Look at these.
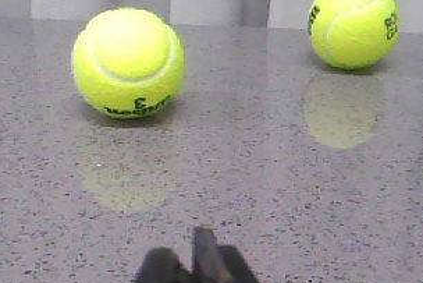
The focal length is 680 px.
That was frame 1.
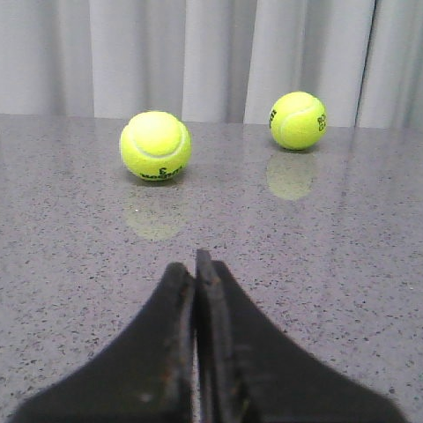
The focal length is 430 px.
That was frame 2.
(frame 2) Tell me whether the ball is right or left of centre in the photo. right
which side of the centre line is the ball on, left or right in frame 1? left
